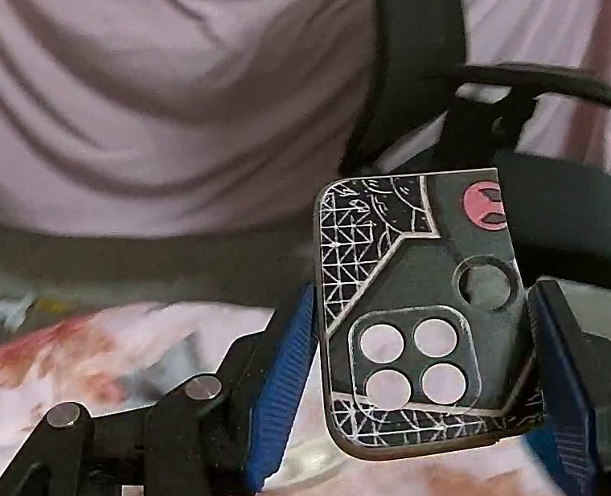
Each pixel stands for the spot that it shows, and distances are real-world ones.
The Euclidean distance from pixel (x=591, y=211) to pixel (x=449, y=495) measures 58.0 cm.
Measured from the camera, pixel (x=337, y=436) is 10.3 cm away.
The vector from pixel (x=609, y=142) to pixel (x=337, y=436) has a length of 117.6 cm.
Pixel (x=591, y=211) lies at roughly 65.8 cm from the camera.
